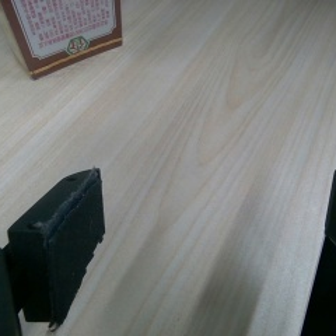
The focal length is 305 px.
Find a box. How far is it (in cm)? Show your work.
Pixel: (66, 31)
Endpoints: (12, 39), (122, 39)
Span in pixels = 122 - 12 = 110 px
True span ≈ 6.2 cm
Distance from the camera = focal length × true span / span in pixels = 305 × 6.2 / 110 = 17.2 cm
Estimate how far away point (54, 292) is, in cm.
6.6
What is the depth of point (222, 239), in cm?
13.6
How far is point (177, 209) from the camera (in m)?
0.141
